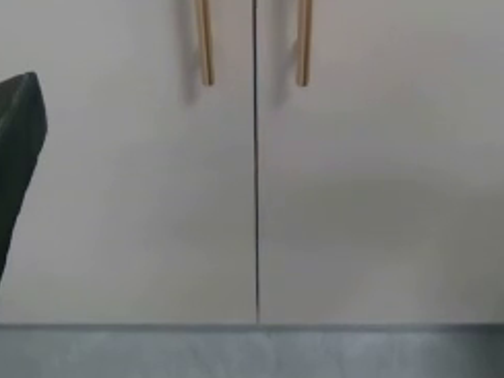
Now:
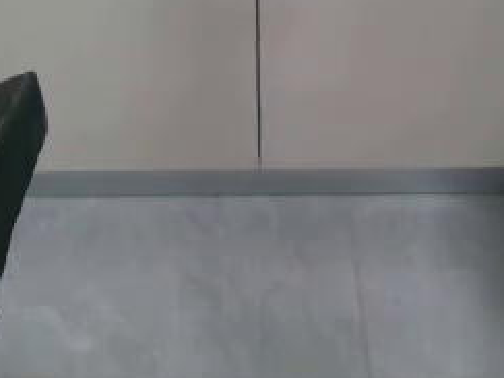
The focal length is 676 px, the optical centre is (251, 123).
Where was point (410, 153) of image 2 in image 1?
[395, 308]
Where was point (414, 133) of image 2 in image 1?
[399, 293]
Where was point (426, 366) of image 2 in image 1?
out of view
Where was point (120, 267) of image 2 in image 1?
out of view
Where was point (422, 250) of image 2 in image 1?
out of view
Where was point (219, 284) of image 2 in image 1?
out of view
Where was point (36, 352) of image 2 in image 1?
out of view
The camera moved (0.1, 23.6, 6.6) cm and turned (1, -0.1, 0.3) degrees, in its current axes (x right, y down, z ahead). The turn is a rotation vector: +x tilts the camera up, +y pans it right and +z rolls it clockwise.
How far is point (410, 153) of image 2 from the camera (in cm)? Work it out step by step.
In image 1: (395, 308)
Lens distortion: small
Corrected for the turn = (395, 308) rotated by (-1, 0.1, -0.3) degrees = (398, 320)
Parallax in y = 320 − 153 = 167 px
Pixels from centre = 320 − 123 = 197 px
Depth = (focal length × move down − pixels from centre × move ahead) / parallax = (676 × 23.6 − 197 × 6.6) / 167 = (15953.6 − 1300.2) / 167 = 14653.4 / 167 = 87.7 cm
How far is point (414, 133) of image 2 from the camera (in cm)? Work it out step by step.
In image 1: (399, 293)
Lens distortion: small
Corrected for the turn = (399, 293) rotated by (-1, 0.1, -0.3) degrees = (402, 305)
Parallax in y = 305 − 133 = 172 px
Pixels from centre = 305 − 123 = 182 px
Depth = (focal length × move down − pixels from centre × move ahead) / parallax = (676 × 23.6 − 182 × 6.6) / 172 = (15953.6 − 1201.2) / 172 = 14752.4 / 172 = 85.8 cm
